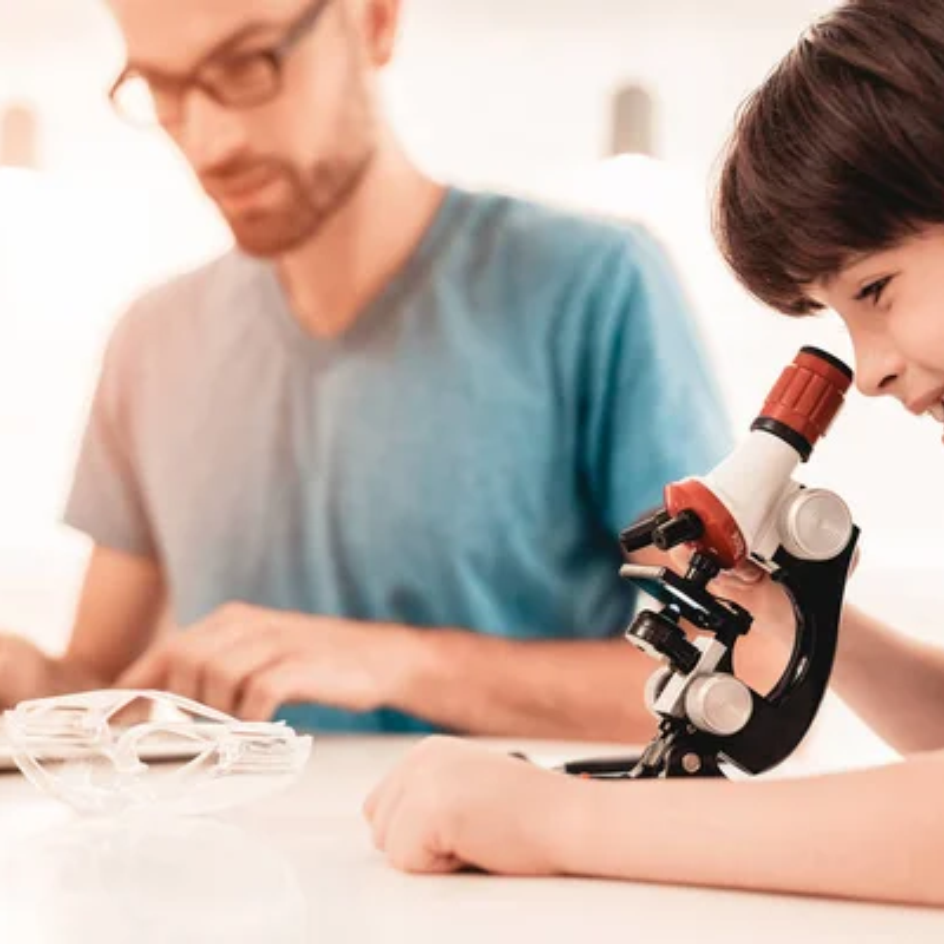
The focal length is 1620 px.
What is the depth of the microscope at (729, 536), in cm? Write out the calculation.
Opposite edges: (803, 346), (697, 778)
Physical span ≈ 26.0 cm
Span in pixels = √((803 − 697)² + (778 − 346)²) = 445 px
Depth = focal length × physical span ÷ span in pixels = 1620 × 26.0 ÷ 445 = 94.7 cm
